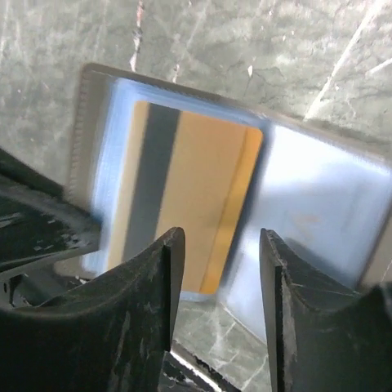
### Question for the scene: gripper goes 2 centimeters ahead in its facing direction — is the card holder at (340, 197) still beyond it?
nope

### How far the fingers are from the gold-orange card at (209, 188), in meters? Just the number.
0.024

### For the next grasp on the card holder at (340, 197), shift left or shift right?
right

